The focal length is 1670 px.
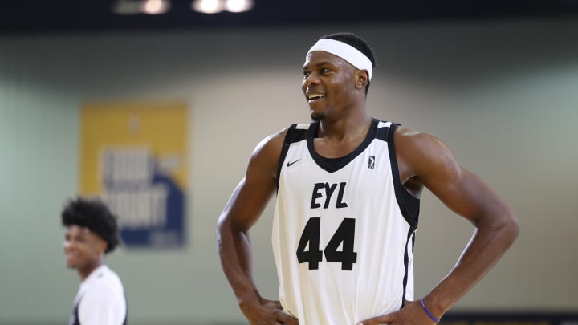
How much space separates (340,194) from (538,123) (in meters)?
10.5

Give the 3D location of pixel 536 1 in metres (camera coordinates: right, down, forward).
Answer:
(2.22, -1.45, 14.98)

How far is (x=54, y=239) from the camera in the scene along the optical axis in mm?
16641

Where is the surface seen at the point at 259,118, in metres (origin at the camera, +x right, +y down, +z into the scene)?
(-0.29, -0.43, 16.34)

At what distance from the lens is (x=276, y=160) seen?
577 centimetres

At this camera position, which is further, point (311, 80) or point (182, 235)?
point (182, 235)

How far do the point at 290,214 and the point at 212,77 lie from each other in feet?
36.8

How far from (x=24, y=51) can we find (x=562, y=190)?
5725mm

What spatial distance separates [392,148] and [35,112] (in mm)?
12003

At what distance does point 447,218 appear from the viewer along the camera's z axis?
1552 centimetres

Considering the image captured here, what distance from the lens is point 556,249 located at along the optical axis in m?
15.3

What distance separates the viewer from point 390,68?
52.9ft

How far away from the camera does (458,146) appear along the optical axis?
51.5ft

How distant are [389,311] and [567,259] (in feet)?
33.5

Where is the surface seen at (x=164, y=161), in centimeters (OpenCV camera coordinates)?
(-122, -1, 1645)

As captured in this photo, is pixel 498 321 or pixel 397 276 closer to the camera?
pixel 397 276

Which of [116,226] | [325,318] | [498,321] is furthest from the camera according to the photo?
[498,321]

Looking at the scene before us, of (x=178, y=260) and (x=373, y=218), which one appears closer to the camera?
(x=373, y=218)

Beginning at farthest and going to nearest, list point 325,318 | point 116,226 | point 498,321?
point 498,321 > point 116,226 > point 325,318

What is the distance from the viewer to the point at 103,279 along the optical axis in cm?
855

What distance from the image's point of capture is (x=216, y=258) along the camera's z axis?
52.8 feet

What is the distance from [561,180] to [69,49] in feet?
17.3

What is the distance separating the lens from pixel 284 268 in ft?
18.2
